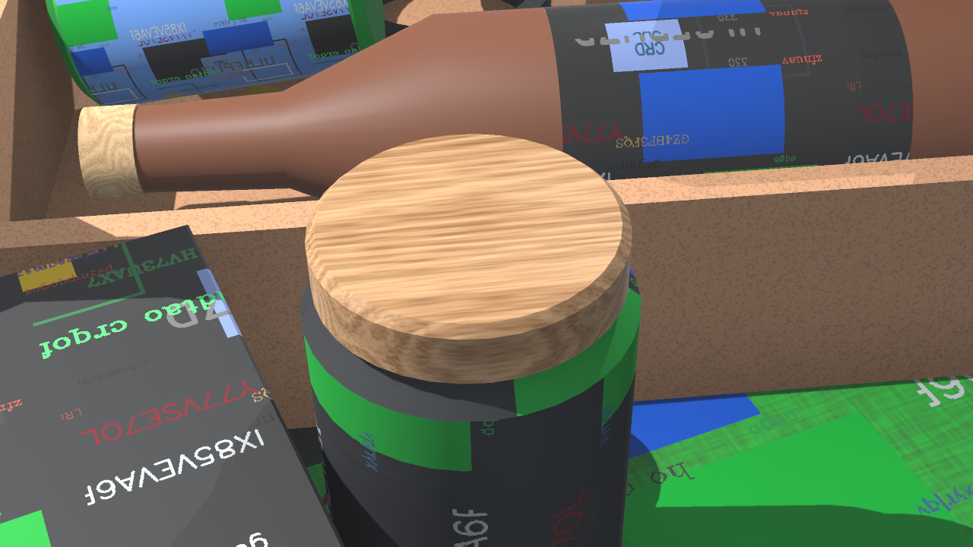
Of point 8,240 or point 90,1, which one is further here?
point 90,1

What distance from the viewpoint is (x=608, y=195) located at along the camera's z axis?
255 mm

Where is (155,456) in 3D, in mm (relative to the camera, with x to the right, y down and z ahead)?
(-66, 37, 257)

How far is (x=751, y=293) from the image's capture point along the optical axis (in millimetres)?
366

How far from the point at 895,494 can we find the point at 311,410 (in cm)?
16.8

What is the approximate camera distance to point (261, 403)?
268mm

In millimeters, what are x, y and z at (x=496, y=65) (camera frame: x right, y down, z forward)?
(3, -64, 397)

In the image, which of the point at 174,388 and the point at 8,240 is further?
the point at 8,240

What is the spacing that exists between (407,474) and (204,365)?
0.184ft

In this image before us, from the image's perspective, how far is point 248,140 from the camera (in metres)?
0.411

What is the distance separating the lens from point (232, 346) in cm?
28.1

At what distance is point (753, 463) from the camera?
0.370 metres

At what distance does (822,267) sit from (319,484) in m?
0.155

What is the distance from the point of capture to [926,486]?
1.190ft

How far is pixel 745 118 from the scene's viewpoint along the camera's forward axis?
15.70 inches

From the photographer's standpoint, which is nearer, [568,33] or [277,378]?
[277,378]

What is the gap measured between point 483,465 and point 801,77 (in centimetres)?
20.8
